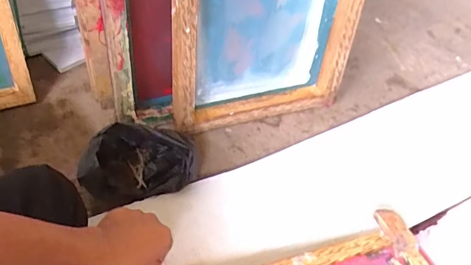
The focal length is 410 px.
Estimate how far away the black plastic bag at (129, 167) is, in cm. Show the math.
Opposite edges: (76, 177), (194, 145)
Real size ≈ 22.2 cm
Size in the image = √((194 - 76)² + (177 - 145)²) = 122 px
Depth = focal length · real size / size in the image = 410 · 22.2 / 122 = 74.6 cm
